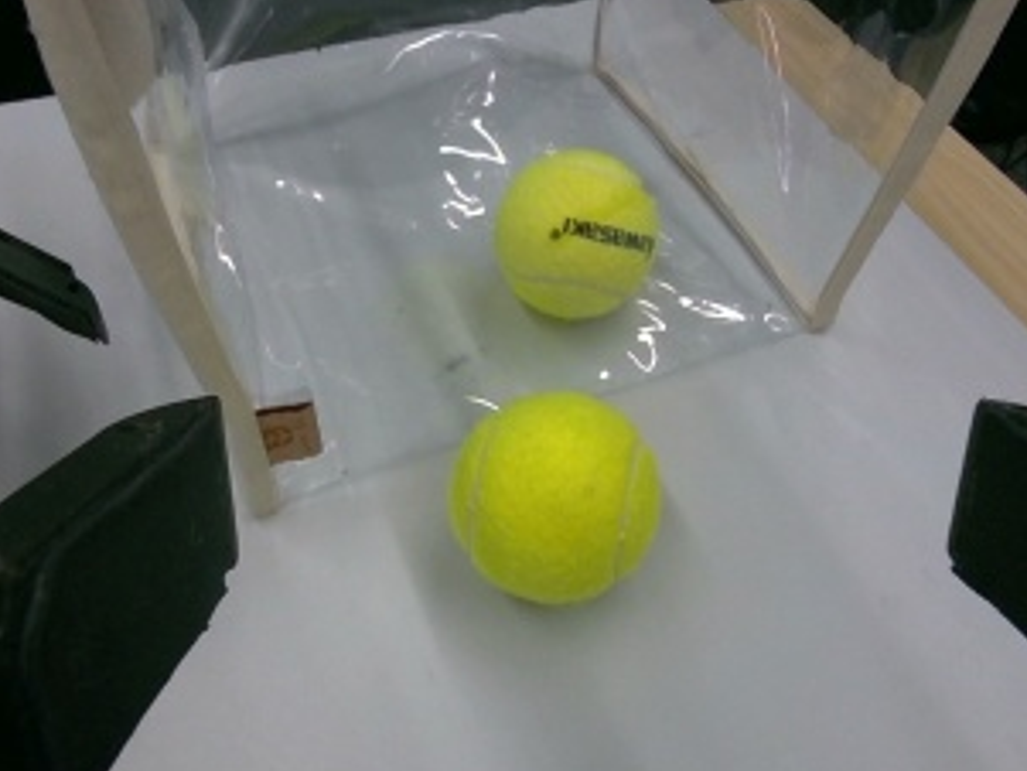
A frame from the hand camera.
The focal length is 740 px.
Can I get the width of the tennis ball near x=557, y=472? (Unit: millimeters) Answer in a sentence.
For the tennis ball near x=557, y=472, the width is 61 millimeters.
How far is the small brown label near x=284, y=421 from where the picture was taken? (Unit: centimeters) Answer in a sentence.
From the lens, the small brown label near x=284, y=421 is about 22.6 centimeters away.
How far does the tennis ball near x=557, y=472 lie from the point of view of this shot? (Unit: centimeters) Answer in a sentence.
Looking through the camera, the tennis ball near x=557, y=472 is about 20.8 centimeters away.
